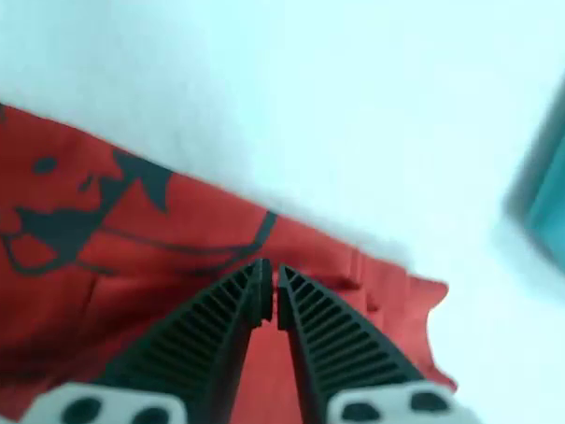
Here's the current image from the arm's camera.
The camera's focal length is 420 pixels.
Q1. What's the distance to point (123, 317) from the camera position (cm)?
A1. Approximately 15.6cm.

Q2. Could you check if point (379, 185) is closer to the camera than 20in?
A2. Yes.

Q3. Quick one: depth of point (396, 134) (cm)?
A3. Around 16.4cm.

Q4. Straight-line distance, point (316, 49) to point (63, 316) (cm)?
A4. 13.7cm

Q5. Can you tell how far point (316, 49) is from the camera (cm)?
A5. That's 16.2cm.

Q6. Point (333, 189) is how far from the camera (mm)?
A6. The depth is 165mm.

